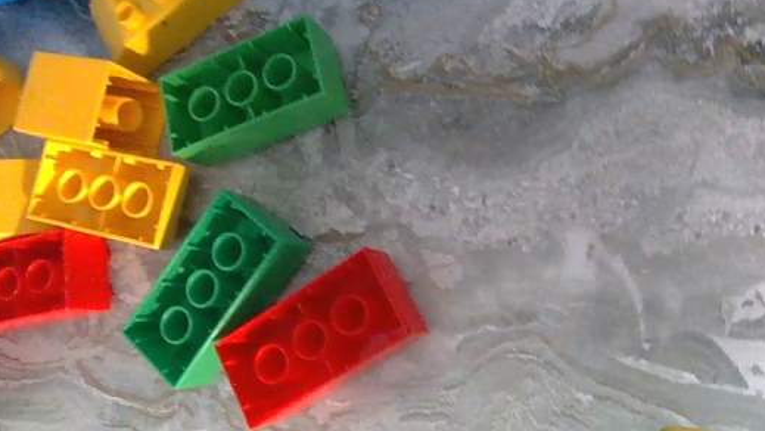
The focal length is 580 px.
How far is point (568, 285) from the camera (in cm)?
18.8
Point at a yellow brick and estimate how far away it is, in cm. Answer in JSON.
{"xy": [149, 6], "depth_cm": 22.3}
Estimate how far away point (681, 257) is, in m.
0.180
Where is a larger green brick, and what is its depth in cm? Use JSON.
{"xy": [240, 256], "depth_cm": 20.6}
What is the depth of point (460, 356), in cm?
19.4
